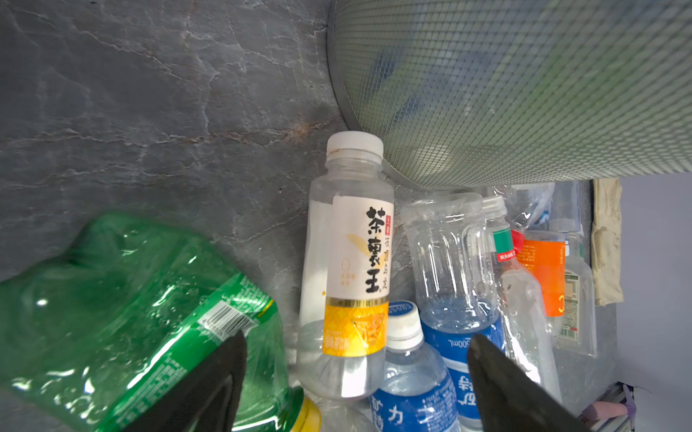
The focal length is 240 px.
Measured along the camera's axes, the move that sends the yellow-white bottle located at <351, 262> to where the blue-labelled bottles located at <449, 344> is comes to 3.0 inches right, 2.7 inches down and 2.0 inches forward.
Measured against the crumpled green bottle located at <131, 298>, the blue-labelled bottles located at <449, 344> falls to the right in the image.
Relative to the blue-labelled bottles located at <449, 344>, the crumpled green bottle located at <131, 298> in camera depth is closer.
